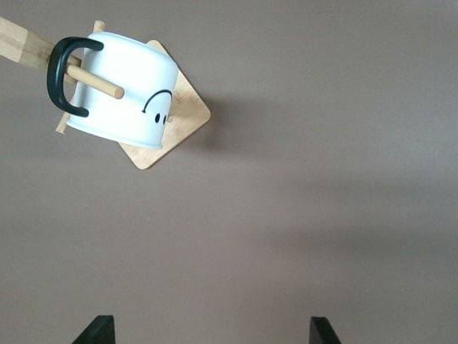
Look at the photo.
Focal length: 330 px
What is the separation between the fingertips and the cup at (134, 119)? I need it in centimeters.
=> Something like 20.5cm.
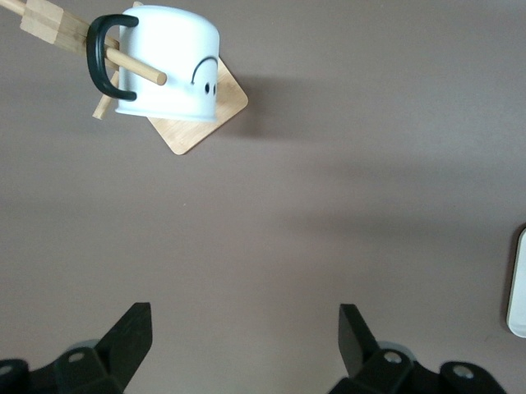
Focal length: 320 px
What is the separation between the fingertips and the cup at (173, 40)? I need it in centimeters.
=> Something like 21.9cm.
